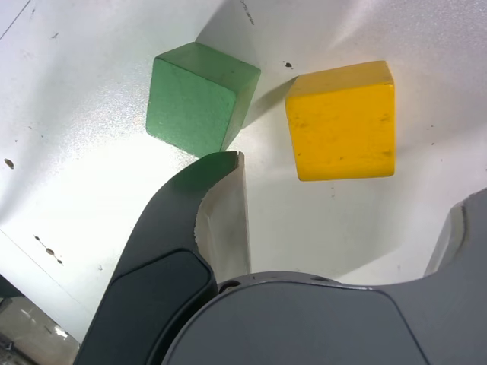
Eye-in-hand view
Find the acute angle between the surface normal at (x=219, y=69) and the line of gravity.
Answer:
Around 89°.
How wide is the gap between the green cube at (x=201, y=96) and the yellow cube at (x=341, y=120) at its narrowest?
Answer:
Around 19 mm.
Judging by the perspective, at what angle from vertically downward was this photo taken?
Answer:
Around 38°.
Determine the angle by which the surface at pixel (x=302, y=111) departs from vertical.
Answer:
Around 88°.
